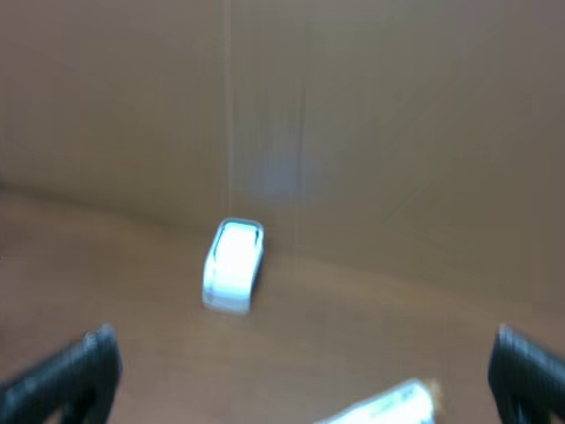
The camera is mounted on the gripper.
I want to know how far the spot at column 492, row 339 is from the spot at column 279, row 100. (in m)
Around 0.559 m

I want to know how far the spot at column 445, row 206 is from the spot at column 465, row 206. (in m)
Around 0.033 m

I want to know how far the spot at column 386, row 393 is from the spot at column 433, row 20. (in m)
Around 0.544 m

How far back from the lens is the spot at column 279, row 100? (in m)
Around 0.658 m

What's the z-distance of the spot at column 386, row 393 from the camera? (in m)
Around 0.561 m

